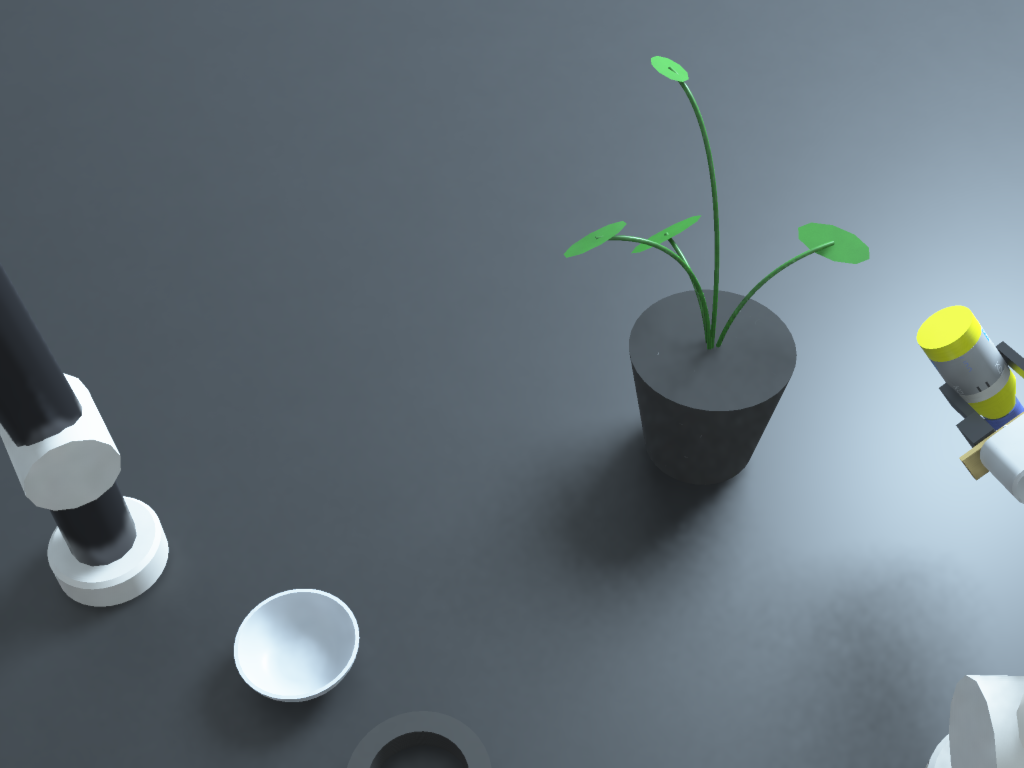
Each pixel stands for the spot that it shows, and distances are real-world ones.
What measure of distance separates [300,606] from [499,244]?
0.486 metres

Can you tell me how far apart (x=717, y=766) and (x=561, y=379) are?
16.17 inches

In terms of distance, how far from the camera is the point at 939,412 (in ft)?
3.860

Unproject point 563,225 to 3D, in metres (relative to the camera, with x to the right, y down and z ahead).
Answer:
(0.056, -0.173, 1.363)

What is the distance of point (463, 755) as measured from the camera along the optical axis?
3.074 ft

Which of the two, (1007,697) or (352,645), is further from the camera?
(352,645)

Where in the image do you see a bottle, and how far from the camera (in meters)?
(970, 364), 0.961 meters

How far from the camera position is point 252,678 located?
98.6 centimetres

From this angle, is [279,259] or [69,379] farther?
[279,259]

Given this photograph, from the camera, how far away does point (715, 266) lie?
1001mm

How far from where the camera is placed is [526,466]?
114.4 centimetres

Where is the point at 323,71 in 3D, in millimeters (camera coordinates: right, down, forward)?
(-236, -391, 1565)

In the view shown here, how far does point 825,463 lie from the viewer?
1.139 m

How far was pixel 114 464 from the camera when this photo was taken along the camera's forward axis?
95.2cm

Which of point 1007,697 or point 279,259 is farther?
point 279,259

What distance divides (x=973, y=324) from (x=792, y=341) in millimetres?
159

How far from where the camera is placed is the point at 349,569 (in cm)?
107.4

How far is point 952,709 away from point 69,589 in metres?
0.700
